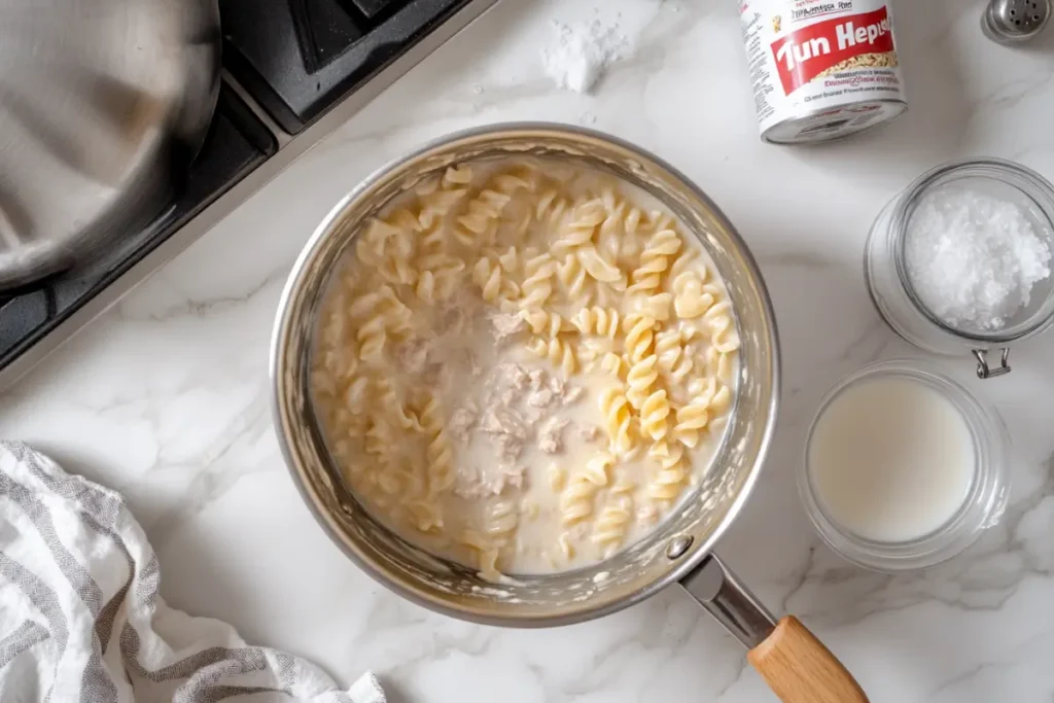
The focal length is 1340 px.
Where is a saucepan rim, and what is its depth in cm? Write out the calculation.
Location: (287, 362)
Opposite edges: (278, 312), (767, 451)
Apparent span = √((767 - 278)² + (451 - 312)²) = 508 px
Real span ≈ 20.7 cm
Depth = focal length · real span / apparent span = 1340 · 20.7 / 508 = 54.6 cm
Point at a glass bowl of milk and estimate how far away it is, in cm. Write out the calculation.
Location: (904, 468)
Opposite edges: (828, 543), (973, 396)
Apparent span = √((973 - 828)² + (543 - 396)²) = 206 px
Real span ≈ 9.3 cm
Depth = focal length · real span / apparent span = 1340 · 9.3 / 206 = 60.5 cm
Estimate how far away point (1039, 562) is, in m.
0.611
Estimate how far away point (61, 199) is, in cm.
50.8
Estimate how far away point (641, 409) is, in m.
0.588
